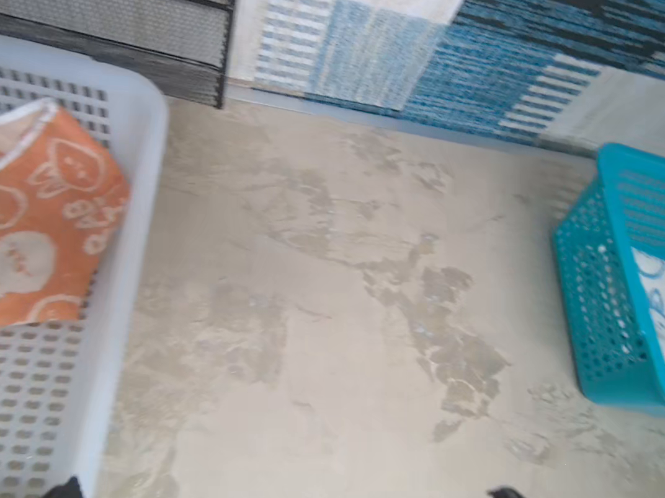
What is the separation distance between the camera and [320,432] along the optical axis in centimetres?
34.2

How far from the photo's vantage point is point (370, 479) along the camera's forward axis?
33.9 cm

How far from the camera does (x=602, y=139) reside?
653 mm

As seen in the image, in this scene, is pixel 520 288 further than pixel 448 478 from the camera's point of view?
Yes

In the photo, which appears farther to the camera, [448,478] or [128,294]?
[448,478]

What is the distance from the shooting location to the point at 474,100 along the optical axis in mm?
572

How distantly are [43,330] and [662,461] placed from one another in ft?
1.928

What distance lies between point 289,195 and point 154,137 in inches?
6.74

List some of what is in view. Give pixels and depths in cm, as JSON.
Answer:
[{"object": "teal plastic basket", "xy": [601, 302], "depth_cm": 43.2}, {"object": "beige mottled tabletop", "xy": [325, 335], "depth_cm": 38.2}, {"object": "white perforated plastic basket", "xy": [125, 302], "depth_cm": 23.3}]

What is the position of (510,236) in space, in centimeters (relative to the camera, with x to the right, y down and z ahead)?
(20.4, -1.2, 51.8)

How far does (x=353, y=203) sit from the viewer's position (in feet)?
1.519

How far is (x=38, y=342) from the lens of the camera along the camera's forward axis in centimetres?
29.4

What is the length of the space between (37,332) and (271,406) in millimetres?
192

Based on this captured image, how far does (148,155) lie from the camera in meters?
0.282

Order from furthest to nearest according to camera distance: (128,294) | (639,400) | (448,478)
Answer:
1. (639,400)
2. (448,478)
3. (128,294)

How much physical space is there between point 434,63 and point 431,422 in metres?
0.380

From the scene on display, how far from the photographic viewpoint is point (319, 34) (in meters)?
0.475

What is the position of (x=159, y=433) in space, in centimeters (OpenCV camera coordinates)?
(-13.3, 13.3, 29.9)
